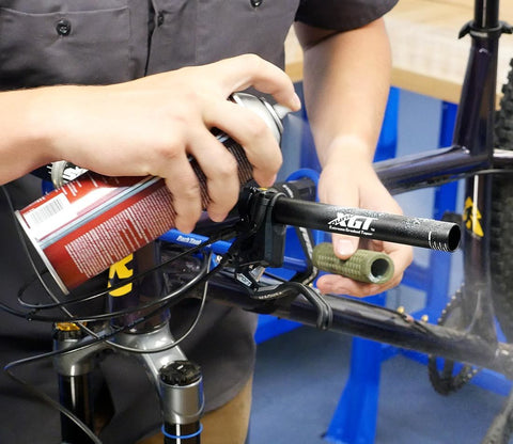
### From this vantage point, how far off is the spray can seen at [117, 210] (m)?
1.09 m.

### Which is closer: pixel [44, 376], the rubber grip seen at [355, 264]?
The rubber grip seen at [355, 264].

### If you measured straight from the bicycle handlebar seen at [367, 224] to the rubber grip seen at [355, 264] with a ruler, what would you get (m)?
0.16 m.

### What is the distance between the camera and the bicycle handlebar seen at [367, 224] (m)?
1.12 m.

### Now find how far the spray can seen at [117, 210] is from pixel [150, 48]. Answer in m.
0.35 m.

